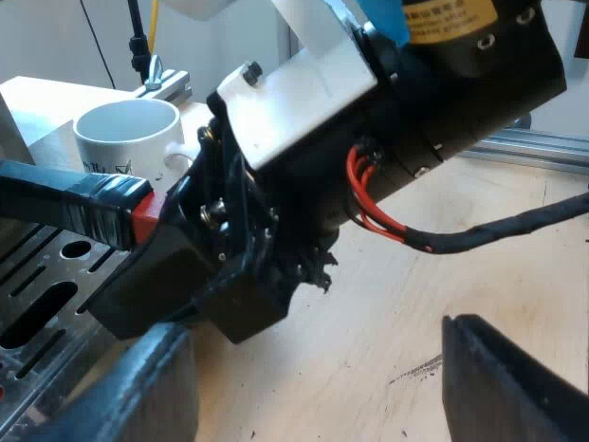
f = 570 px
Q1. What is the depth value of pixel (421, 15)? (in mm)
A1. Around 170 mm

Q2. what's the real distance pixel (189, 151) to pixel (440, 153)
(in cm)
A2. Around 26.6 cm

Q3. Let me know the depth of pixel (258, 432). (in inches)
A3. Around 12.7 in

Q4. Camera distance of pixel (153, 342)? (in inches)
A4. Around 4.1 in

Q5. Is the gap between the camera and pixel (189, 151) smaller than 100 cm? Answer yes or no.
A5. Yes

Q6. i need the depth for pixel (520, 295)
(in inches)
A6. Around 16.1 in

